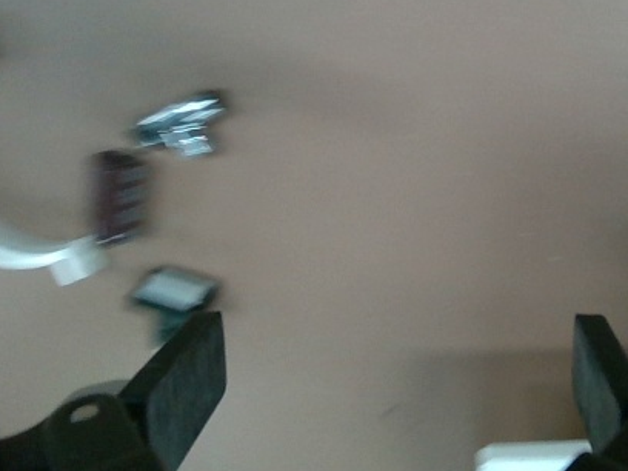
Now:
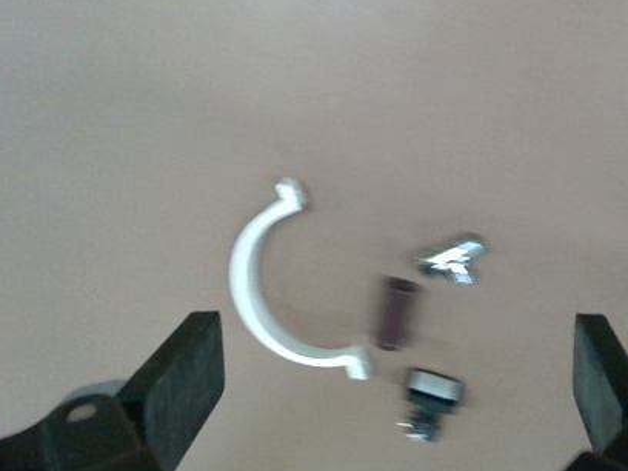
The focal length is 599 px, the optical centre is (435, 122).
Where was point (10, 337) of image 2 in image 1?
out of view
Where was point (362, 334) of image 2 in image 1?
[81, 224]
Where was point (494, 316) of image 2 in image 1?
[250, 201]
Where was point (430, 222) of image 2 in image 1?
[155, 73]
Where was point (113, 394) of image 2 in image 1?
on the gripper
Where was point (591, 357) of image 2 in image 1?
on the gripper
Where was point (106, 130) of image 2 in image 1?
out of view
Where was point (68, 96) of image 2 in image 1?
out of view
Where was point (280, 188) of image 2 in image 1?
out of view
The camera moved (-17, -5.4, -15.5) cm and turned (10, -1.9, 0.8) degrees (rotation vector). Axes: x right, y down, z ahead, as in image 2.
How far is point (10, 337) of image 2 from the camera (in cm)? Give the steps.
Same point in image 1: out of view, so can't triangulate
Depth: about 63.4 cm
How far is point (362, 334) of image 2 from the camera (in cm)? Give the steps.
Same point in image 1: (81, 224)
Lens distortion: small
With the camera's turn undone = (81, 224) rotated by (-10, 1.9, -0.8) degrees = (94, 338)
Shift in x = 94 - 362 = -268 px
Pixels from centre = 94 - 435 = -341 px
Depth = (focal length * move right - pixels from centre * move ahead) / shift = (599 * (-17) - (-341) * (-15.5)) / (-268) = (-10183 - 5285.5) / (-268) = -15468.5 / (-268) = 57.7 cm
